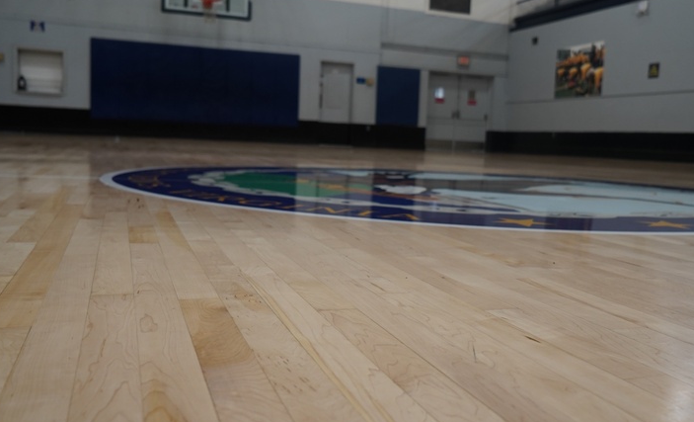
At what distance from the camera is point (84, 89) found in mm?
11716

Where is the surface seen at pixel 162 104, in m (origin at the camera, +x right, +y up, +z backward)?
(-3.64, 2.12, -12.09)

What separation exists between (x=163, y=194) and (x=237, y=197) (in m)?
0.39

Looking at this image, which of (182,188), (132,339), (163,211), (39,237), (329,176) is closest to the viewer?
(132,339)

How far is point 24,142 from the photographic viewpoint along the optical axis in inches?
336

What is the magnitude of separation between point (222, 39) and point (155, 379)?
39.5 ft

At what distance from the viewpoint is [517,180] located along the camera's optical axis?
519cm

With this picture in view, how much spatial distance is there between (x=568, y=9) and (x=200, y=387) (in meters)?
12.6

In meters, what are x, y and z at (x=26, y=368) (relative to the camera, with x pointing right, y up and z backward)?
(-0.48, -0.23, -0.95)

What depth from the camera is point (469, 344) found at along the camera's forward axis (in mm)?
1107

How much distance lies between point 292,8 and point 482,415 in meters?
12.4

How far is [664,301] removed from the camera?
56.5 inches

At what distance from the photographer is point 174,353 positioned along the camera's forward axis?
1.03 meters

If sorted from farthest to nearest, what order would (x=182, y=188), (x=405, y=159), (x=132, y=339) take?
(x=405, y=159) > (x=182, y=188) > (x=132, y=339)

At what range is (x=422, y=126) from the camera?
13.5 meters

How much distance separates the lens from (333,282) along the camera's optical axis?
1.54 metres

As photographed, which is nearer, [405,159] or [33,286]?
[33,286]

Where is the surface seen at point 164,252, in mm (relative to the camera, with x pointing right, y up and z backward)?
(-535, -120, -1819)

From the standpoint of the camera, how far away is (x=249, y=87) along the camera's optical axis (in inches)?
489

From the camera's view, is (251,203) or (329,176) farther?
(329,176)

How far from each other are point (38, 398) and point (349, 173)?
4.48 m

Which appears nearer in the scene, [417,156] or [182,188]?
[182,188]

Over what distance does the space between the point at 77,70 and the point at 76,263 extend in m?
11.2
